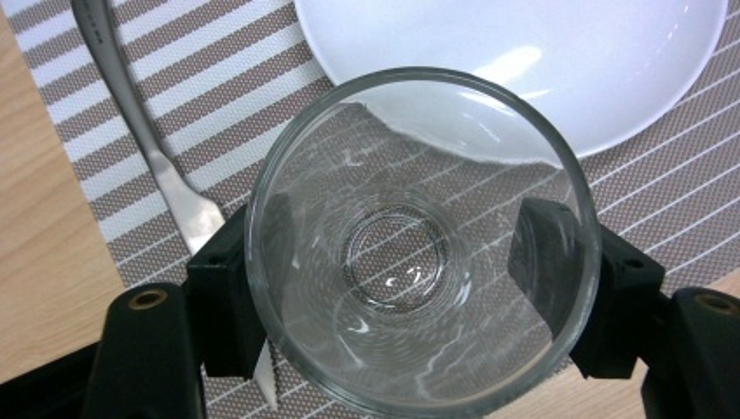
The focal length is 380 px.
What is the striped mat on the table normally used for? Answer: Protecting the table under dishes and cutlery
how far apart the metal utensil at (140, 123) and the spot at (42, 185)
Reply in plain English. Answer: About 57 millimetres apart.
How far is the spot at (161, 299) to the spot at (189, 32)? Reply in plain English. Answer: Best guess: 174 millimetres.
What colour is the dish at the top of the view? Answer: White
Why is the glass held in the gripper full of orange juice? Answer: The glass isn't full of orange juice; it is clear and looks empty.
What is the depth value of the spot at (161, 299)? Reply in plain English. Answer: The depth is 69 millimetres.
